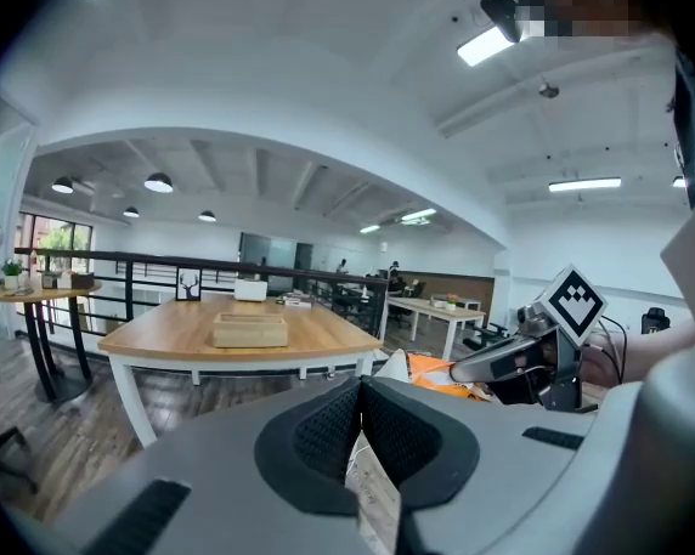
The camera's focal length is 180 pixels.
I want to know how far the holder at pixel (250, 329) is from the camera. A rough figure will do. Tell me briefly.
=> I'd say 52cm.
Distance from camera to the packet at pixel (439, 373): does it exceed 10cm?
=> yes
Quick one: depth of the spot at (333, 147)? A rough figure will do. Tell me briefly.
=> About 168cm from the camera.
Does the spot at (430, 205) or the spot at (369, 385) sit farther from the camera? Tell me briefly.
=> The spot at (430, 205) sits farther back.
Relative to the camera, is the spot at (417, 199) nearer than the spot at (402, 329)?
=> yes
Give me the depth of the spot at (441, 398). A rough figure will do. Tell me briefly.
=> Its depth is about 7cm.
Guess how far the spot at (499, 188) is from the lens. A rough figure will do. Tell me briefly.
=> It's roughly 313cm from the lens.
